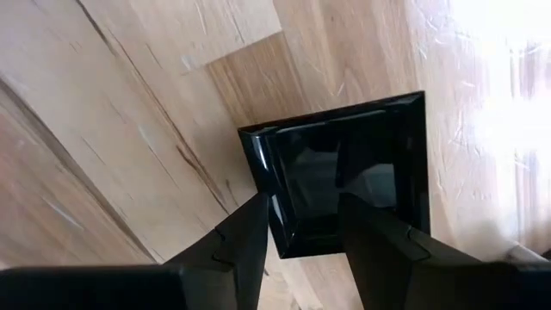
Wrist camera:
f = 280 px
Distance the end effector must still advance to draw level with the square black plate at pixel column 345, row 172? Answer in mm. 14
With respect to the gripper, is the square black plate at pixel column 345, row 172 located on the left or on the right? right
